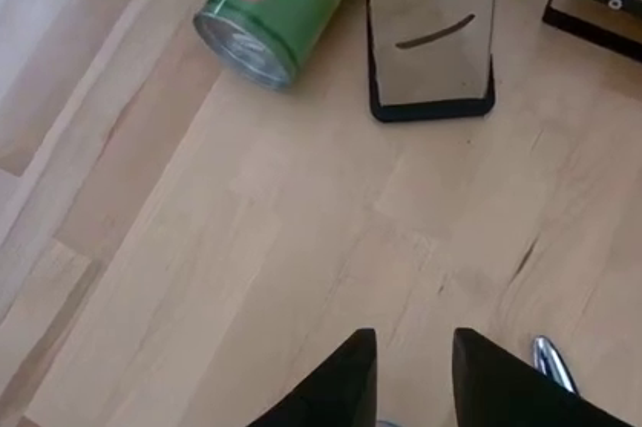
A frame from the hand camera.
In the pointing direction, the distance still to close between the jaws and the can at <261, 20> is 21.1cm.
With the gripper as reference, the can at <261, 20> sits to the left.
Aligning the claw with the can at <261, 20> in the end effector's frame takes 7.0cm to the left and 8.8cm up.
